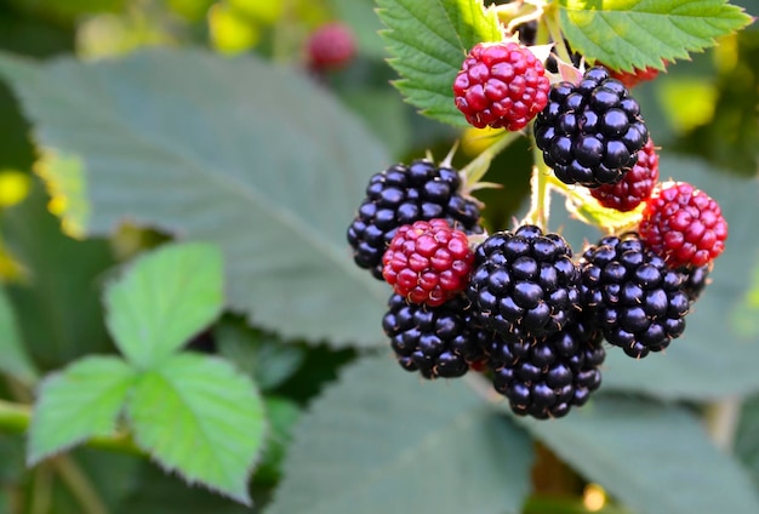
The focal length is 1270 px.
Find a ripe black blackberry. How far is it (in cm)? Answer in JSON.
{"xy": [407, 207], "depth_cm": 23.9}
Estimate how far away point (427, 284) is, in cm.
22.4
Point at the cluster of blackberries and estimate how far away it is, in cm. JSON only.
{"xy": [512, 291], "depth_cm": 21.5}
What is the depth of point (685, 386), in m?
0.350
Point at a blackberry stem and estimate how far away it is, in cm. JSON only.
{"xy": [538, 188], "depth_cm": 23.1}
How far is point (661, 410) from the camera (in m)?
0.355
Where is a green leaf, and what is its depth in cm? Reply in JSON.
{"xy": [200, 422], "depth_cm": 29.3}
